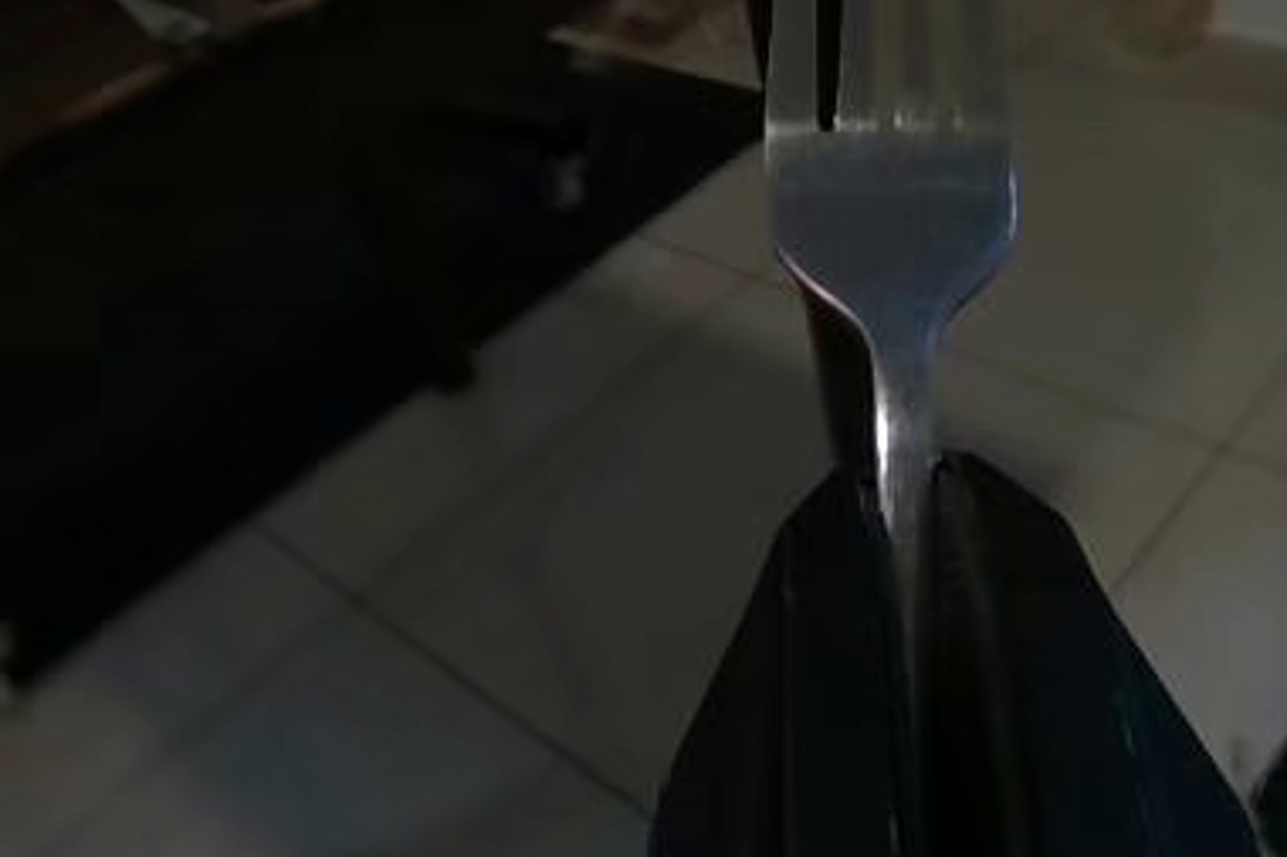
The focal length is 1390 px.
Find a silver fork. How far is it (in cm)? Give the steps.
Pixel: (892, 198)
Edges: (785, 257), (1011, 237)
Size in pixels = √((1011 − 785)² + (257 − 237)²) = 227 px
True size ≈ 2.0 cm
Depth = focal length × true size / size in pixels = 1390 × 2.0 / 227 = 12.2 cm
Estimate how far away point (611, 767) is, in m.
0.989
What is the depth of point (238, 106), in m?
0.471
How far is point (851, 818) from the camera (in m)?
0.071
